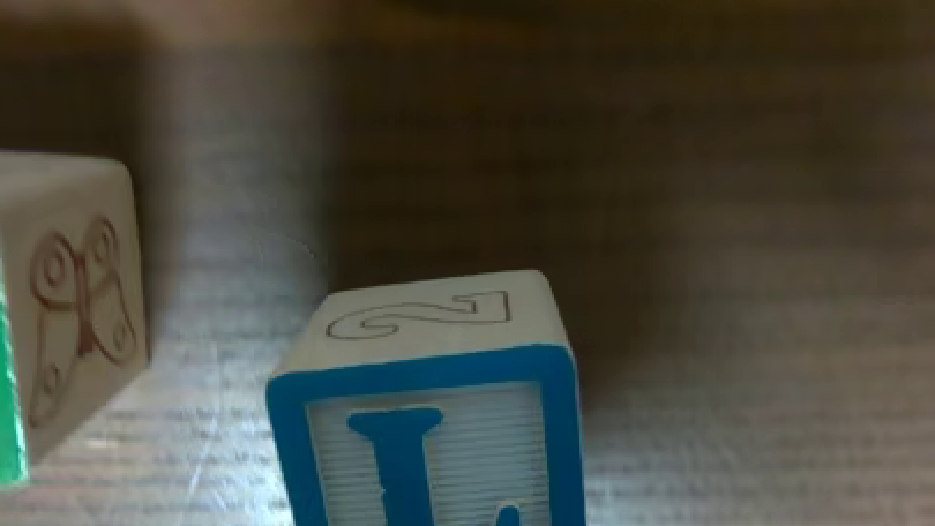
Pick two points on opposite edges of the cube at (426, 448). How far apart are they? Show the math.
Physical size: about 3.0 cm
Edges: (280, 461), (581, 436)
Size in the image = sqrt((581 - 280)^2 + (461 - 436)^2) = 302 px
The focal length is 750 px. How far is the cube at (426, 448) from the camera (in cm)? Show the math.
Distance = focal length * physical size / size in the image = 750 * 3.0 / 302 = 7.5 cm
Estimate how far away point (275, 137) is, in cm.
9.2
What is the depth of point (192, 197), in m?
0.095
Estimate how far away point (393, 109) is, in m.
0.091
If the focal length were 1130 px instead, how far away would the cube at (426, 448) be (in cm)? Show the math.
Distance = focal length * physical size / size in the image = 1130 * 3.0 / 302 = 11.2 cm
